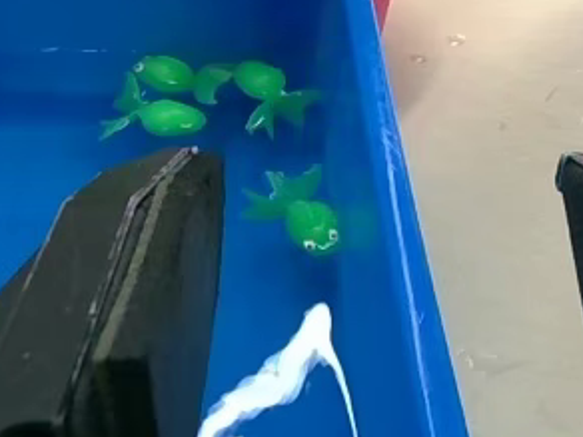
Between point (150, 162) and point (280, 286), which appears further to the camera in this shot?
point (280, 286)

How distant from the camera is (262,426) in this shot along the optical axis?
235 mm

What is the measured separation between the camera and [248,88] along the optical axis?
1.021ft

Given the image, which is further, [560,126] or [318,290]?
[560,126]

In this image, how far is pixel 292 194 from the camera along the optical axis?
0.948 ft

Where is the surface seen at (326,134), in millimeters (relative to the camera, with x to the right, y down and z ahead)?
(13, -32, 295)

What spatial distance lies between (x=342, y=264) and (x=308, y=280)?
0.015 metres

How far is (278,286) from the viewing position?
0.878 ft

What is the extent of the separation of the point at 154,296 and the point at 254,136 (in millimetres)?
247

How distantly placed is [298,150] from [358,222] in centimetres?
7.5

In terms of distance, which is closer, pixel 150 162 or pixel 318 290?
pixel 150 162

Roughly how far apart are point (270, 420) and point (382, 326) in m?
0.051

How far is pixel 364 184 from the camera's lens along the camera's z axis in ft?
0.770

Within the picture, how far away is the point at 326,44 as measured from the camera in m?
0.301

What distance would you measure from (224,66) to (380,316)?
5.82 inches

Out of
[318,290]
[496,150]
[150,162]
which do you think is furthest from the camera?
[496,150]

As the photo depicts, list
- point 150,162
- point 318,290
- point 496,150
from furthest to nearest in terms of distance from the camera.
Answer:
point 496,150, point 318,290, point 150,162

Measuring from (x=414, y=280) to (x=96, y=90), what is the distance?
7.02 inches

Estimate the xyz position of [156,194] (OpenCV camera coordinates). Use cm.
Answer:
(-1.3, -0.2, 7.7)

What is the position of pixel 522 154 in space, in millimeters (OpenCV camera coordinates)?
(103, -28, 343)

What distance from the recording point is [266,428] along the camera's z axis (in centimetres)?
23.4

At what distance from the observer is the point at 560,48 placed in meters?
0.408

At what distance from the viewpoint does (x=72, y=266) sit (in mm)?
68
